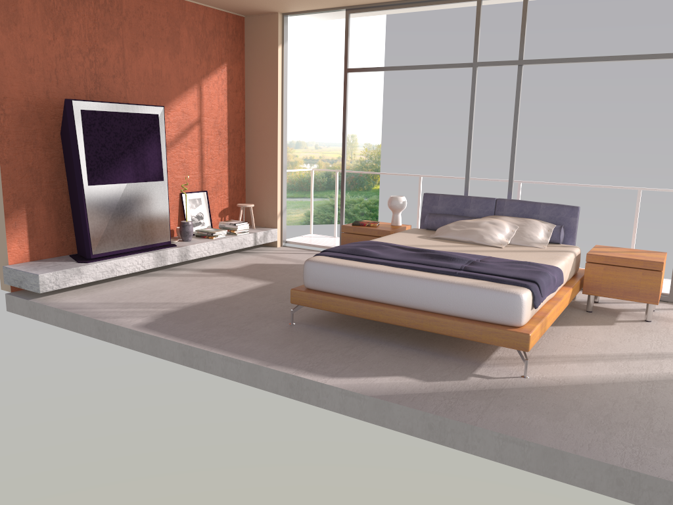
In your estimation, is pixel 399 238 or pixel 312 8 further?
pixel 312 8

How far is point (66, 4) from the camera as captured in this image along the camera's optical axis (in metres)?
5.80

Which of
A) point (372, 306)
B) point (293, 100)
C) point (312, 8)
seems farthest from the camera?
point (293, 100)

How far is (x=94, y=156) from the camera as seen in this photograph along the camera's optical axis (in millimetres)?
5789

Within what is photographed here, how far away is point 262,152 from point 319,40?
18.2 m

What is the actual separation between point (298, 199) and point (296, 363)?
22002 millimetres

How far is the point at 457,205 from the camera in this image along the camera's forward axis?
21.2ft

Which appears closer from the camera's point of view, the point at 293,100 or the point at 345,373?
the point at 345,373

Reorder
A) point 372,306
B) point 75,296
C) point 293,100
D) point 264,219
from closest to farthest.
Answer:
1. point 372,306
2. point 75,296
3. point 264,219
4. point 293,100

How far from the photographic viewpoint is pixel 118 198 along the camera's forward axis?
6062 millimetres

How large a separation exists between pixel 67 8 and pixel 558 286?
535cm

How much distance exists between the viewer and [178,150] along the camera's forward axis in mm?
7267

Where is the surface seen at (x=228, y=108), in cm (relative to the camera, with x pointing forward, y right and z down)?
(793, -147, -196)

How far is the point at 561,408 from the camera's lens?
137 inches

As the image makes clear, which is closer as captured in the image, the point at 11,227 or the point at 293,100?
the point at 11,227

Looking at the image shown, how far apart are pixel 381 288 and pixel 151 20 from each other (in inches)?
175

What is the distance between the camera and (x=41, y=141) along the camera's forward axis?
574 cm

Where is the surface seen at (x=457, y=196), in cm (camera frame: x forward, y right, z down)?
(646, 134, -62)

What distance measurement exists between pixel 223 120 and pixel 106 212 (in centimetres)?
252

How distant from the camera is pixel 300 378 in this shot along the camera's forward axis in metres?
3.85

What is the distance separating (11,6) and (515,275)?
5.05 m

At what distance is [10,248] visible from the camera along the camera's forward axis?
5.62 metres

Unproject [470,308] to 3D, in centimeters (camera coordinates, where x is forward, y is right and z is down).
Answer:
(410, 94, 40)
